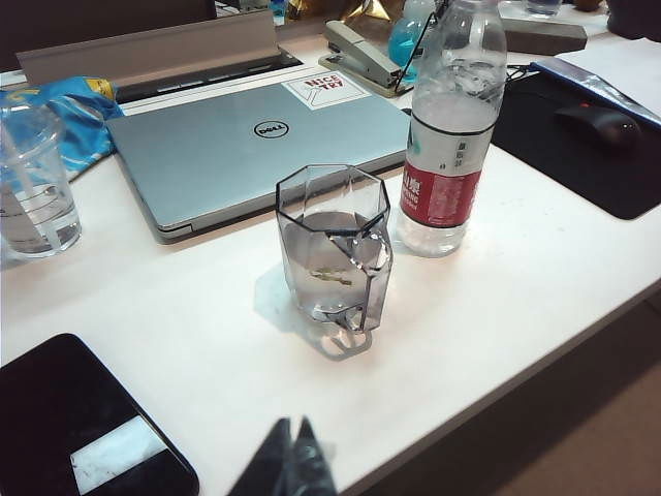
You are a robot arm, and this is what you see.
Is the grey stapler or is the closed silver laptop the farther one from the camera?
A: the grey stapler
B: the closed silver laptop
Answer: A
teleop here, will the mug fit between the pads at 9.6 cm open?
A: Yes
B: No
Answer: A
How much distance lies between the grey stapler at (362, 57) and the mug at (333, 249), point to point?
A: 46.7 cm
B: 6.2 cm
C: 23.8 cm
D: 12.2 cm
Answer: A
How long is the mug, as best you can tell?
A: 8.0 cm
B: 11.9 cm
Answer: B
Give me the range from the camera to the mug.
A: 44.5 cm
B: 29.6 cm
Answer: B
